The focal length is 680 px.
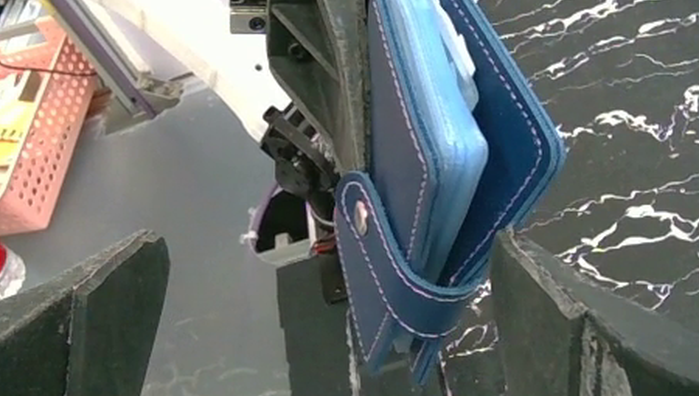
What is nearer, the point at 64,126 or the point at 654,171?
the point at 654,171

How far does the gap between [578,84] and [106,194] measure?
21.05 inches

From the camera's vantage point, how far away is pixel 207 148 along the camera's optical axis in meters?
0.777

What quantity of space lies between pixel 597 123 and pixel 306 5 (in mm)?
446

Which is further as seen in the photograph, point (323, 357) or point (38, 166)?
point (38, 166)

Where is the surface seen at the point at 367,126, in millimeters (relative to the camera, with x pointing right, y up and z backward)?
(5, 20, -190)

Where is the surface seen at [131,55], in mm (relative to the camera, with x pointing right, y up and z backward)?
(-269, 177, -826)

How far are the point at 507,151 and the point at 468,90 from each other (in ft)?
0.053

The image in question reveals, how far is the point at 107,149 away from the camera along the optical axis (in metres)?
0.843

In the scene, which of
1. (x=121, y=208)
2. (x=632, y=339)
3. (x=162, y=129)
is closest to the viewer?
(x=632, y=339)

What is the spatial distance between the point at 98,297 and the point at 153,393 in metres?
0.523

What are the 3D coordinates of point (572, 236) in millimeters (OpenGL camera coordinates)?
(180, -31, -543)

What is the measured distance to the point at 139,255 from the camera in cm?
13.1

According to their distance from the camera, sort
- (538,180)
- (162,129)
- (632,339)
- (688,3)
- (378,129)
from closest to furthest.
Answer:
(632,339) < (538,180) < (378,129) < (688,3) < (162,129)

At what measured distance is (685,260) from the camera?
499 millimetres

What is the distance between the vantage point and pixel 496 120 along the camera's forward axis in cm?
14.5

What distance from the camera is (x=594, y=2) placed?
2.302 ft

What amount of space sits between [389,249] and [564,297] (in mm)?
68

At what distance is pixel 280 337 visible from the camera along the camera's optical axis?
582 millimetres

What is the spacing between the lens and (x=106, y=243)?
0.736m

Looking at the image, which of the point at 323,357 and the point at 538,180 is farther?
the point at 323,357

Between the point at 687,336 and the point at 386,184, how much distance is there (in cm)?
9.7

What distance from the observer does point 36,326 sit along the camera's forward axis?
0.300 ft
